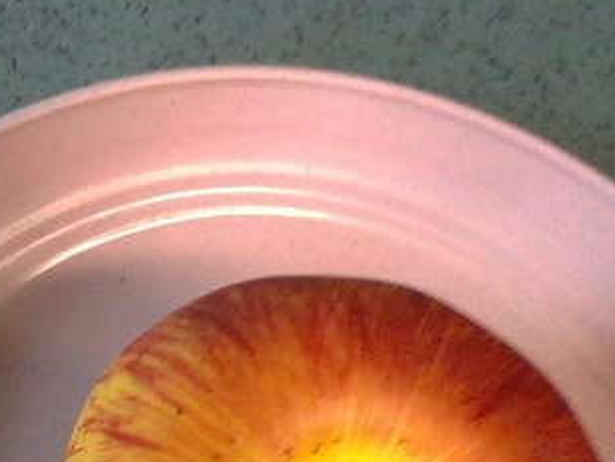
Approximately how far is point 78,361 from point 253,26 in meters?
0.10

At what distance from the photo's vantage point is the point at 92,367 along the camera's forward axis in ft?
0.49

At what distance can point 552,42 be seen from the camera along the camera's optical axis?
233 mm

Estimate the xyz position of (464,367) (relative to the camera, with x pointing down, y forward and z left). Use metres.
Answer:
(0.016, 0.095, -0.018)

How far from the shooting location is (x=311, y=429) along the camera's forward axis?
0.09 meters

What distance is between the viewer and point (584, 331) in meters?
0.17

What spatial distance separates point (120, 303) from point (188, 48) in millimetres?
77

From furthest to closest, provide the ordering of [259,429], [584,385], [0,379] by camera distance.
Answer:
[584,385] → [0,379] → [259,429]

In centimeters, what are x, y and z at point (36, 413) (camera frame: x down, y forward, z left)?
(3.4, 14.2, 5.1)

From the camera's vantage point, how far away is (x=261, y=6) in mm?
217

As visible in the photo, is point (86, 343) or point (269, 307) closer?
point (269, 307)

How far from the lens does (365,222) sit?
17.3cm

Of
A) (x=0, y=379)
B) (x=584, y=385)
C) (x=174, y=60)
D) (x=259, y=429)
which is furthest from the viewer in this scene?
(x=174, y=60)

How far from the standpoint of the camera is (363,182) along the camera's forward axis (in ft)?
0.57

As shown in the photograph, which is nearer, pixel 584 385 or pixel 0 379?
pixel 0 379

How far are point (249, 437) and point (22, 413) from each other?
0.07 m

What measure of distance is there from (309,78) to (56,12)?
77 millimetres

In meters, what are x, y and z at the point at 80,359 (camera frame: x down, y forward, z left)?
(0.025, 0.149, 0.044)

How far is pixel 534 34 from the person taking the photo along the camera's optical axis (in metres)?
0.23

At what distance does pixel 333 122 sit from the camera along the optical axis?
171mm

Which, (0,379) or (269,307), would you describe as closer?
(269,307)

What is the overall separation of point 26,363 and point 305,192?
0.223 ft
